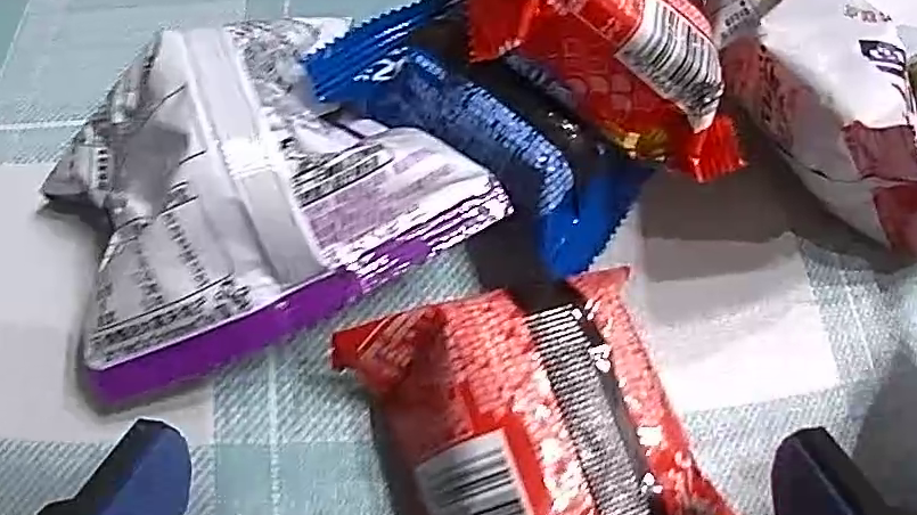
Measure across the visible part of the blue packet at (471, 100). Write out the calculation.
Real size ≈ 7.7 cm
Opposite edges: (367, 22), (624, 215)
Size in the image = √((624 − 367)² + (215 − 22)²) = 321 px
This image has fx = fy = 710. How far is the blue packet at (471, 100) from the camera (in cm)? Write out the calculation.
Distance from the camera = focal length × real size / size in the image = 710 × 7.7 / 321 = 17.0 cm
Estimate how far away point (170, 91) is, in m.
0.120
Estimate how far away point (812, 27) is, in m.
0.154
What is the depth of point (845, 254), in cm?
19.1
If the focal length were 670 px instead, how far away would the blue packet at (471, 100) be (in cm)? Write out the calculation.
Distance from the camera = focal length × real size / size in the image = 670 × 7.7 / 321 = 16.1 cm
